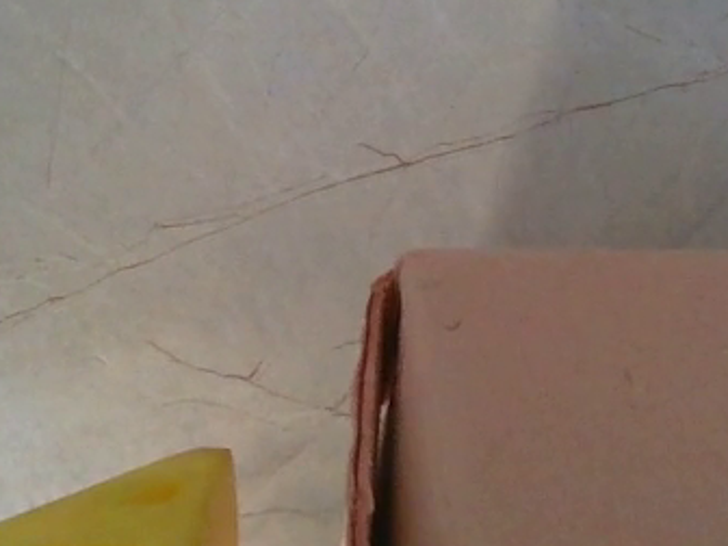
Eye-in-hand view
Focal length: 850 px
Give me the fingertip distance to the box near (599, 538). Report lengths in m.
About 0.044 m.
